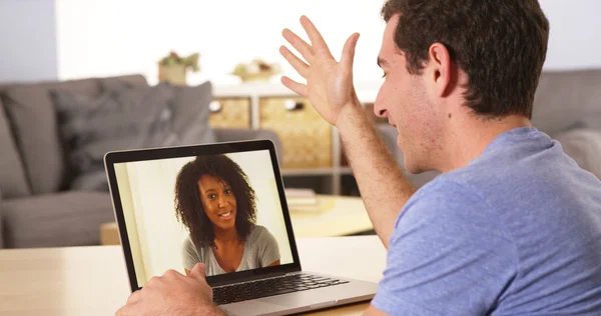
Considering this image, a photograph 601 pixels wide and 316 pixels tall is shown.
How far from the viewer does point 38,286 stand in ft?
4.18

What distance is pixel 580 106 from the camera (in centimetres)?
390

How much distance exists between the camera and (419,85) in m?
1.04

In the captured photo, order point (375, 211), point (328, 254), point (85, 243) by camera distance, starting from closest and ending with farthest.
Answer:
point (375, 211) < point (328, 254) < point (85, 243)

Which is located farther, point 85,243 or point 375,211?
point 85,243

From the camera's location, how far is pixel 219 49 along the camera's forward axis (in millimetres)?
5289

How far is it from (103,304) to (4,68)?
3.50 metres

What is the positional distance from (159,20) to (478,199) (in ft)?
14.9

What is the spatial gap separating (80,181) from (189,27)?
5.56ft

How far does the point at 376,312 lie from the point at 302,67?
21.9 inches

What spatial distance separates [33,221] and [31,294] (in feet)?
7.35

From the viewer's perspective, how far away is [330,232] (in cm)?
286

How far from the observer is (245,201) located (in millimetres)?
1281

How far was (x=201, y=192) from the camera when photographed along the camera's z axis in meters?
1.25

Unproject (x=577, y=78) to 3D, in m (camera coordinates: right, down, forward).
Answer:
(1.27, -0.36, 3.99)

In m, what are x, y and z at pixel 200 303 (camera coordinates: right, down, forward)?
(-0.12, 0.17, 1.02)

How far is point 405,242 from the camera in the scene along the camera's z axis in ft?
2.78

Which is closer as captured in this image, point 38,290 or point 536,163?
point 536,163

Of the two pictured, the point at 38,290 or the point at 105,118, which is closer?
the point at 38,290

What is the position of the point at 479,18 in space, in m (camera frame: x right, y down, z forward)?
(0.20, -0.16, 0.98)

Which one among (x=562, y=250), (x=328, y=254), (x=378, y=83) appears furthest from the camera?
(x=378, y=83)

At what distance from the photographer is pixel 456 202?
82 cm

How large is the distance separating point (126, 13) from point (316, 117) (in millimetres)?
1275
